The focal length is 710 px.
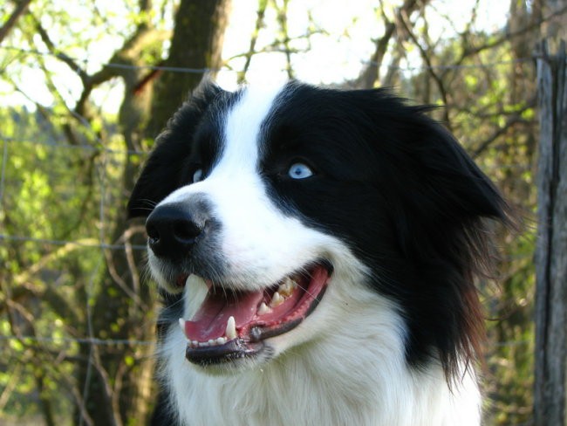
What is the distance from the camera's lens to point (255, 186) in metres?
2.48

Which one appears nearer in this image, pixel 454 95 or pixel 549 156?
pixel 549 156

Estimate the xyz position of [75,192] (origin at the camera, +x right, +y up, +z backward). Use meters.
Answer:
(-1.92, 0.19, -6.56)

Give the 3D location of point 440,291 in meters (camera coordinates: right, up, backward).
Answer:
(0.58, -0.29, -2.62)

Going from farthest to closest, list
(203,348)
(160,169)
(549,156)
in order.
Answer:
(549,156) → (160,169) → (203,348)

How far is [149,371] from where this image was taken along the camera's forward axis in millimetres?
5320

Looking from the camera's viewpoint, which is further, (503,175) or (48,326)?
(48,326)

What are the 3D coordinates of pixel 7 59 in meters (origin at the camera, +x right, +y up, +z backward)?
(-1.98, 1.10, -5.08)

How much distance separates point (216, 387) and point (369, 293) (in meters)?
0.67

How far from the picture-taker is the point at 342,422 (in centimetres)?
253

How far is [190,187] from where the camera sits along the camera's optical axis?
91.3 inches

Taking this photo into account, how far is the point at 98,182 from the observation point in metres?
6.35

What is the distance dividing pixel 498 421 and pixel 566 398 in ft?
10.2

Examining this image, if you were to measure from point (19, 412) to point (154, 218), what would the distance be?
734 centimetres

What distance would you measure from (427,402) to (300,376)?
1.54ft

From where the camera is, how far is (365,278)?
2.56m

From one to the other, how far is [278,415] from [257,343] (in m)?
0.44

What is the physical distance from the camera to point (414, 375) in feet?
8.38

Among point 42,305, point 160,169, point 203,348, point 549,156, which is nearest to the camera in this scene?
point 203,348

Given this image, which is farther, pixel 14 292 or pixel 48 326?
pixel 48 326

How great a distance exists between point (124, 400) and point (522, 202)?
11.8 feet

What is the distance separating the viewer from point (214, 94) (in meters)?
3.20

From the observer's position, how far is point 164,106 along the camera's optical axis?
489cm
